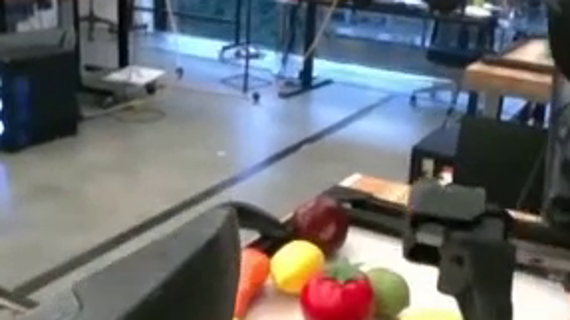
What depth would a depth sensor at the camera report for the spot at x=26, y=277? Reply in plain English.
It's roughly 2.22 metres from the lens.

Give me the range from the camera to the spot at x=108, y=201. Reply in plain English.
I'd estimate 2.79 metres.

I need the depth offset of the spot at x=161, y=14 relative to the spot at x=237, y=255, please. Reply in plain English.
5.25 metres behind.

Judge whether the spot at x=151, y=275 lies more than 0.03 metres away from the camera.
Yes.

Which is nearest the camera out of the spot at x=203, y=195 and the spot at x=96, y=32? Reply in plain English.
The closer one is the spot at x=203, y=195.

